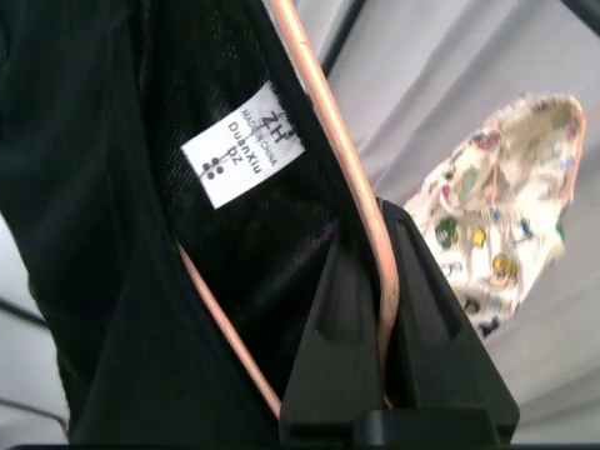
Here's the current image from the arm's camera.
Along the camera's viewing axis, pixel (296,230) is 13.9 centimeters out.
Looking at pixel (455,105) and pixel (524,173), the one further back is pixel (455,105).
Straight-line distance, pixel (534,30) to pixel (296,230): 115.4 centimeters.
